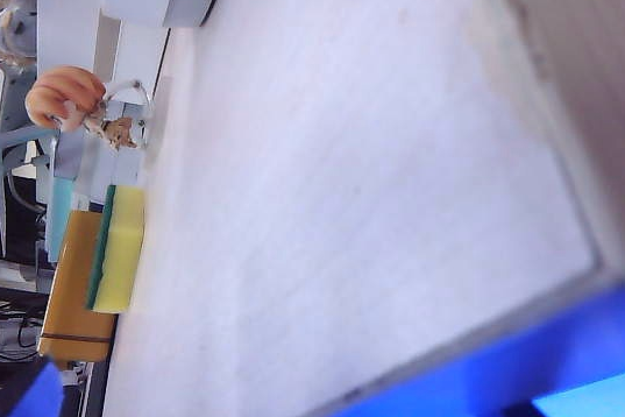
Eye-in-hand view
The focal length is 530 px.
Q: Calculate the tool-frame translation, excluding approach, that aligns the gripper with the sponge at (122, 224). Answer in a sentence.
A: Shift 5.7 inches left and 7.1 inches down.
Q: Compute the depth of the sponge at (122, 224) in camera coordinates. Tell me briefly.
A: About 16.3 inches from the camera.
